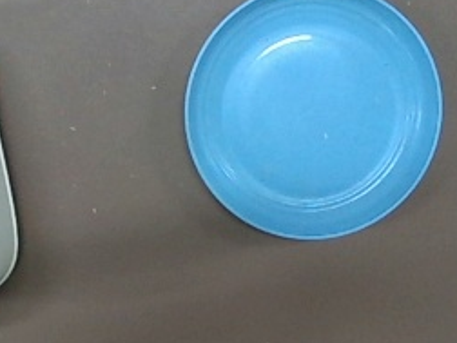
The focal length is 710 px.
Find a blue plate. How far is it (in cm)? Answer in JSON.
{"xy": [314, 88], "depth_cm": 55.7}
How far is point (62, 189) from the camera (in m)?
0.574
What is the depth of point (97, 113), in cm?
56.6
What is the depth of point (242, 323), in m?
0.591
